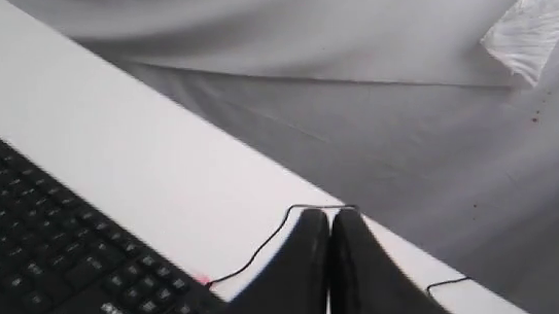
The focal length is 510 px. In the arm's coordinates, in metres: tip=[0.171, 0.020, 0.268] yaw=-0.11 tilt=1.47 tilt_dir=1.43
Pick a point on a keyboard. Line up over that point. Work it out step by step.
Keyboard: pixel (90, 300)
Where the gripper would land: below the picture
Offset right in the picture ≈ -0.096 m
Offset up in the picture ≈ 0.225 m
Picture right, in the arm's axes = (cos(yaw), sin(yaw)) = (cos(-0.11), sin(-0.11)) = (0.994, -0.110)
Picture up, in the arm's axes = (-sin(yaw), cos(yaw)) = (0.110, 0.994)
Move = offset right × picture right + offset up × picture up = -0.096 × (0.994, -0.110) + 0.225 × (0.110, 0.994) = (-0.071, 0.234) m
Goal = tip + move = (0.171, 0.020) + (-0.071, 0.234) = (0.100, 0.254) m
Distance to move = √((-0.071)² + 0.234²) = 0.245 m
Already lined up (within 0.02 m)? 0.245 ≥ 0.02, so no
